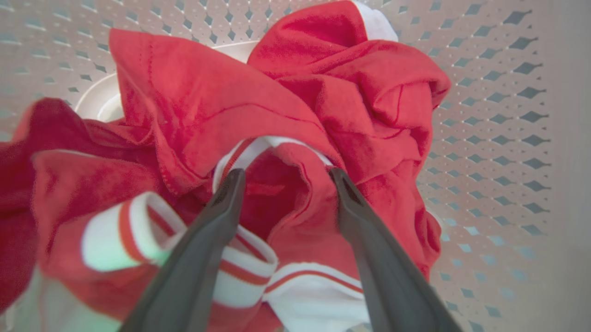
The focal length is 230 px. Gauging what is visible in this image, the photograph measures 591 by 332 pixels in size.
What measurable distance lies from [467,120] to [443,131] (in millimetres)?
18

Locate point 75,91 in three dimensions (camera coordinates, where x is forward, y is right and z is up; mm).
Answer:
(132, -136, 42)

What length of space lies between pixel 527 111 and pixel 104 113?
0.259 meters

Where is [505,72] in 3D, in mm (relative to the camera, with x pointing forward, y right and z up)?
(112, 109, 46)

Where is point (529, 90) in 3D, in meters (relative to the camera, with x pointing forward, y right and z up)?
(0.106, 0.115, 0.035)

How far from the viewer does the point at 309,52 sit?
0.502 feet

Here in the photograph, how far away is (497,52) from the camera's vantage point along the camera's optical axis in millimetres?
112

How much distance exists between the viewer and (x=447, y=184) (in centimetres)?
16.2

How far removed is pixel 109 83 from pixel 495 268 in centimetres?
27.1

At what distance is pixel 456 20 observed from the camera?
0.392ft

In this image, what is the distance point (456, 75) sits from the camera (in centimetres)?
13.6

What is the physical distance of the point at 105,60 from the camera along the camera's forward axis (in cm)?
12.7

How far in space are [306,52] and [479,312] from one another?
192 millimetres

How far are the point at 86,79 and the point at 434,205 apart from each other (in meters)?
0.254

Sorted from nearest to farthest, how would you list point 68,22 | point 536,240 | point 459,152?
point 68,22 < point 536,240 < point 459,152

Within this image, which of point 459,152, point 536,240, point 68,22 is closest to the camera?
point 68,22

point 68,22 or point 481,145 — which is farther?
point 481,145

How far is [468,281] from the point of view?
0.137 metres

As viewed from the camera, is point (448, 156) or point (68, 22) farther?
point (448, 156)

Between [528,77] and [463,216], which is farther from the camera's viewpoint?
[463,216]

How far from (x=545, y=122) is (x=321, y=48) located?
0.128 meters

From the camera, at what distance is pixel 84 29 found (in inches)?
4.00

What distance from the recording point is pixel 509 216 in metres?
0.128
